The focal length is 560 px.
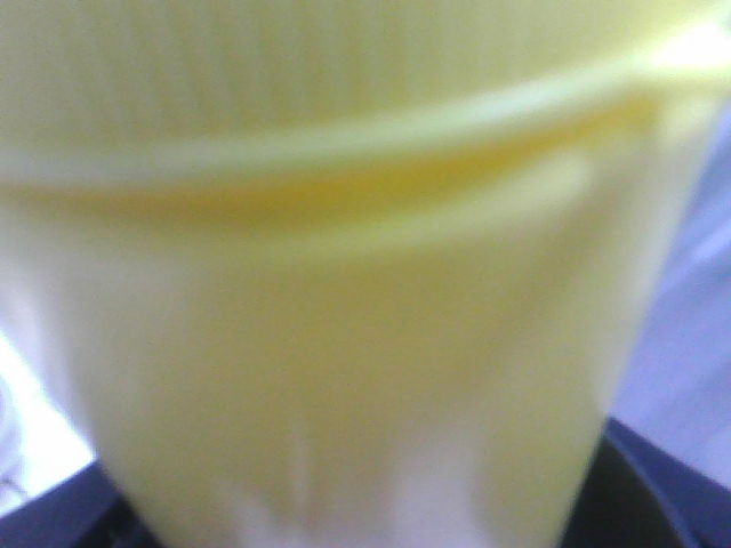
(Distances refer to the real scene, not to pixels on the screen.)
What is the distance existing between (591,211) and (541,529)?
0.716 feet

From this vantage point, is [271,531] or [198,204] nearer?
[271,531]

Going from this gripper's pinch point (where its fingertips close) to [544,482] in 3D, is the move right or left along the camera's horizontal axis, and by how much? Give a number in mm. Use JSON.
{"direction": "right", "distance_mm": 21}

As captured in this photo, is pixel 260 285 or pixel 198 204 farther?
pixel 198 204

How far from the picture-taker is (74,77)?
0.225 metres

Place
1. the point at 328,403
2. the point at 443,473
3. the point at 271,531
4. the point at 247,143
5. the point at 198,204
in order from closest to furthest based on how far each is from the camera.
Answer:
the point at 271,531
the point at 443,473
the point at 328,403
the point at 198,204
the point at 247,143

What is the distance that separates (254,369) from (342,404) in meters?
0.024

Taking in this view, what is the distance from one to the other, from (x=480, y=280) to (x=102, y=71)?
0.596 feet

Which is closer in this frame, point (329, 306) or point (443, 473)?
point (443, 473)

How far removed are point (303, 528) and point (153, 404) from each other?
4.5 centimetres

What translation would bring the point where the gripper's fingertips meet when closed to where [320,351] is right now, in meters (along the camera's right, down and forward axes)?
(-0.012, -0.012, 0.009)

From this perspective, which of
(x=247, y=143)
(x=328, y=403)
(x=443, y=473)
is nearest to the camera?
(x=443, y=473)

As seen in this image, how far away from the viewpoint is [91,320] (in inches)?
5.40

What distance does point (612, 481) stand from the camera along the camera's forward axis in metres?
0.065

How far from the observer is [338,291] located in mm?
142

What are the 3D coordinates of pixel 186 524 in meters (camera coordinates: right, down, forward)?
(-0.021, 0.031, 0.066)

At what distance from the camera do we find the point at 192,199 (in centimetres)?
19.5

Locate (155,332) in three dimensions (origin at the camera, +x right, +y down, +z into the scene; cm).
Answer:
(-4.8, 1.7, 13.1)

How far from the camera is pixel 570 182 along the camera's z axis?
0.957 feet

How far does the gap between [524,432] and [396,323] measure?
5.6 centimetres

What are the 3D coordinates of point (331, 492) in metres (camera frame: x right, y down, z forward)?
(-0.005, 0.038, 0.094)

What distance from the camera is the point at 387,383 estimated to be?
0.388ft

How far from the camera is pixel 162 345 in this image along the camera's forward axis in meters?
0.127

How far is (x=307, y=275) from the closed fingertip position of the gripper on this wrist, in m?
0.044

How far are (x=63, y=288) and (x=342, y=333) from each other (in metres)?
0.073

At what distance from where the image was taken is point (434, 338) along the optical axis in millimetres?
134

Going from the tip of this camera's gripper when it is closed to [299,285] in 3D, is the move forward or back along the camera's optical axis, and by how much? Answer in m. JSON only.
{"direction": "forward", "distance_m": 0.026}
